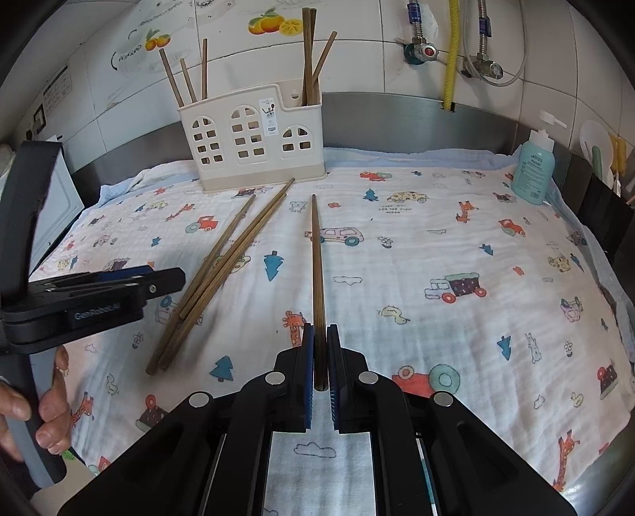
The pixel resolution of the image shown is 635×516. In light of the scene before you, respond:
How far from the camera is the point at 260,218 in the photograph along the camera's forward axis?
0.255 meters

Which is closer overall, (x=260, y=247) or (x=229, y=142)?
(x=260, y=247)

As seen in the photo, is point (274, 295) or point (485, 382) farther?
point (274, 295)

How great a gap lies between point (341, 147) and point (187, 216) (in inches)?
11.47

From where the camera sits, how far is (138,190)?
410 millimetres

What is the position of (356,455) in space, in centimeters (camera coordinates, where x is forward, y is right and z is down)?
(10.1, 2.1, 9.9)

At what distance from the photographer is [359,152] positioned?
1.274 feet

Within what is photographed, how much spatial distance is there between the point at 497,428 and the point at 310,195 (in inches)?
11.72

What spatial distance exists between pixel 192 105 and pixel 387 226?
0.288 m

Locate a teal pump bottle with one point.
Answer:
(534, 171)

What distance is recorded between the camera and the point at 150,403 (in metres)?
0.122

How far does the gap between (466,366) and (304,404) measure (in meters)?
0.120

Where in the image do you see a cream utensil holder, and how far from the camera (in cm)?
(254, 139), 27.8 cm

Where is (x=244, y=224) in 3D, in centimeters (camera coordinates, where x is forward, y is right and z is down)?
(25.8, -7.9, -5.0)

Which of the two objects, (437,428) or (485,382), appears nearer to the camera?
(437,428)

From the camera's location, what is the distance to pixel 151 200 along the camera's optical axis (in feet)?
1.158

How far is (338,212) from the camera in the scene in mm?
260

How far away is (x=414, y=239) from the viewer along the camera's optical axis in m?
0.220

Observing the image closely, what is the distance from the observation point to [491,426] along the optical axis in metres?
0.095

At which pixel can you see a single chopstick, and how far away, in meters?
[318, 270], 0.169 meters
